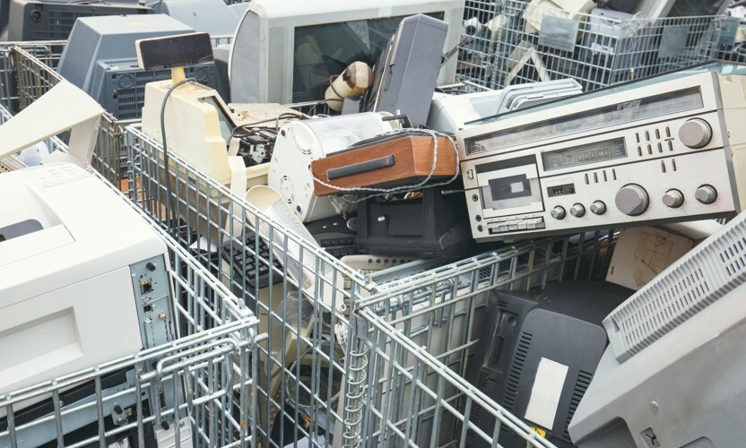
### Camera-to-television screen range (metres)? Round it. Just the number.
2.9

